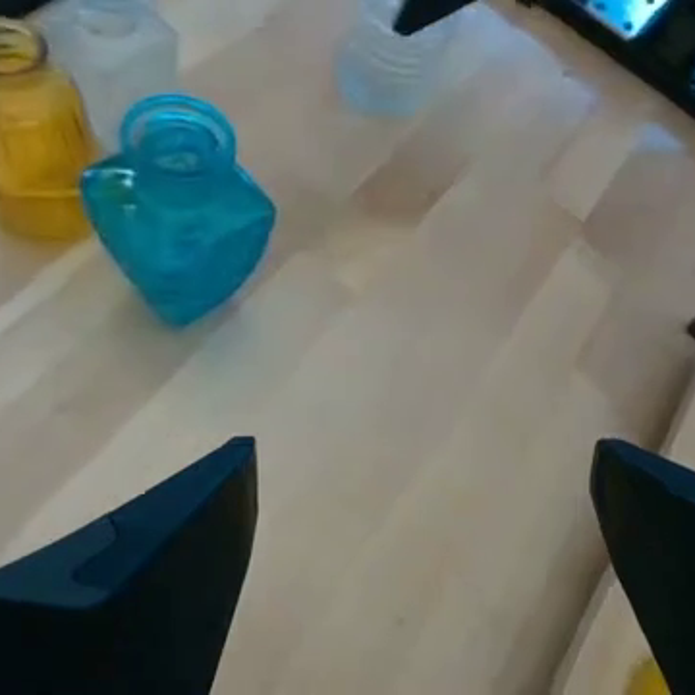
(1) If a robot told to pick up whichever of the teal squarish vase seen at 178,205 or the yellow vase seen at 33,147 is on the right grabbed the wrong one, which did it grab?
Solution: the yellow vase
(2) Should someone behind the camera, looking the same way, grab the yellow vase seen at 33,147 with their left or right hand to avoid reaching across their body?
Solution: left
